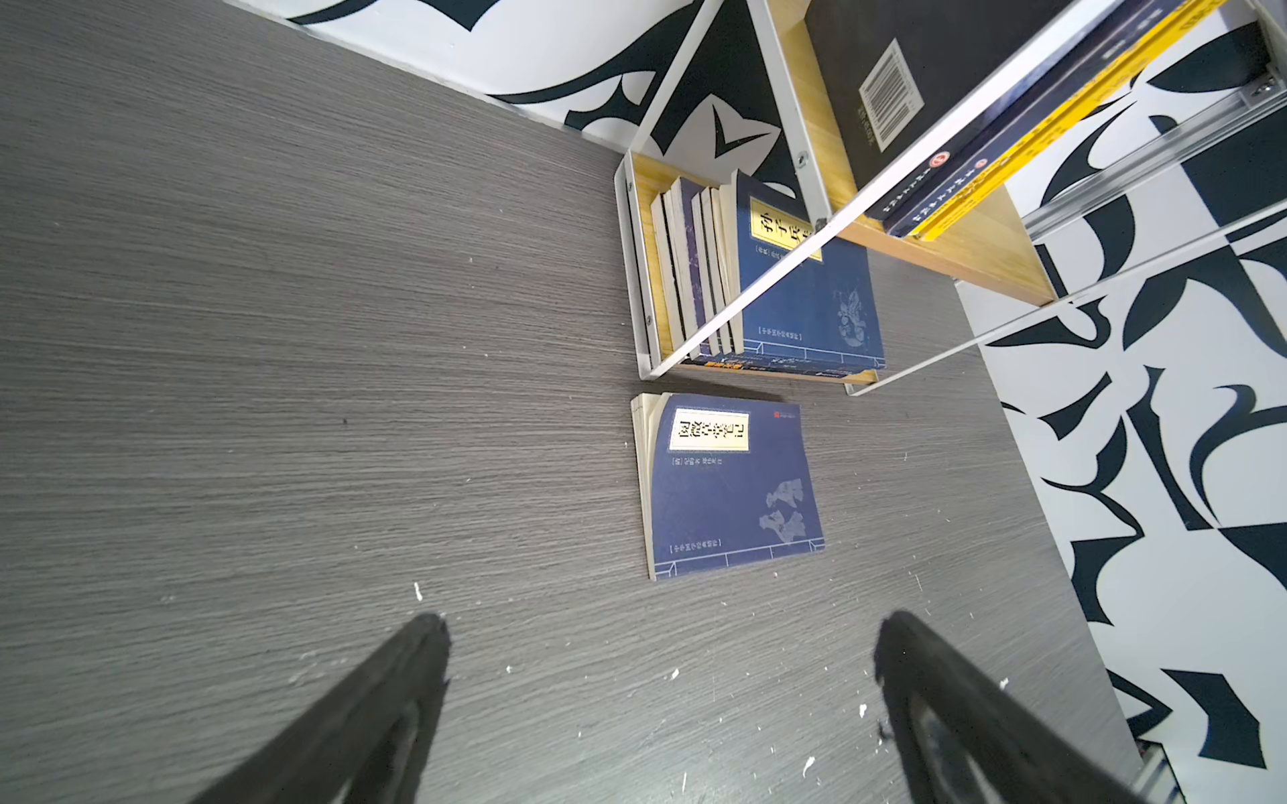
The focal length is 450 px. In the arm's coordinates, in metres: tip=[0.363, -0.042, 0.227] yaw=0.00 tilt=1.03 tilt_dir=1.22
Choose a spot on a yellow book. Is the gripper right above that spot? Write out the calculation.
Yellow book: at (1163, 35)
Where the gripper would land: (474, 638)
Error right in the picture ~ 0.151 m
Error up in the picture ~ 0.180 m
Picture right, in the arm's axes = (cos(yaw), sin(yaw)) = (cos(0.00), sin(0.00)) = (1.000, 0.000)
Picture up, in the arm's axes = (-sin(yaw), cos(yaw)) = (0.000, 1.000)
Move = error right * picture right + error up * picture up = 0.151 * (1.000, 0.000) + 0.180 * (0.000, 1.000) = (0.151, 0.180) m
Target = tip + move = (0.363, -0.042) + (0.151, 0.180) = (0.514, 0.138) m
Distance to move = sqrt(0.151**2 + 0.180**2) = 0.235 m
Lined up (within 0.02 m)? 0.235 >= 0.02, so no
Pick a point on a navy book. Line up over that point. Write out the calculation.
Navy book: at (726, 487)
Where the gripper would land: (474, 638)
Error right in the picture ~ 0.180 m
Error up in the picture ~ 0.102 m
Picture right, in the arm's axes = (cos(yaw), sin(yaw)) = (cos(0.00), sin(0.00)) = (1.000, 0.000)
Picture up, in the arm's axes = (-sin(yaw), cos(yaw)) = (0.000, 1.000)
Move = error right * picture right + error up * picture up = 0.180 * (1.000, 0.000) + 0.102 * (0.000, 1.000) = (0.180, 0.102) m
Target = tip + move = (0.363, -0.042) + (0.180, 0.102) = (0.543, 0.060) m
Distance to move = sqrt(0.180**2 + 0.102**2) = 0.207 m
Lined up before the move (within 0.02 m)? 0.207 >= 0.02, so no
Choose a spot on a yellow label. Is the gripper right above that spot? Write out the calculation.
Yellow label: at (775, 227)
Where the gripper would land: (474, 638)
Error right in the picture ~ 0.162 m
Error up in the picture ~ 0.271 m
Picture right, in the arm's axes = (cos(yaw), sin(yaw)) = (cos(0.00), sin(0.00)) = (1.000, 0.000)
Picture up, in the arm's axes = (-sin(yaw), cos(yaw)) = (0.000, 1.000)
Move = error right * picture right + error up * picture up = 0.162 * (1.000, 0.000) + 0.271 * (0.000, 1.000) = (0.162, 0.271) m
Target = tip + move = (0.363, -0.042) + (0.162, 0.271) = (0.525, 0.229) m
Distance to move = sqrt(0.162**2 + 0.271**2) = 0.316 m
Lined up (within 0.02 m)? 0.316 >= 0.02, so no
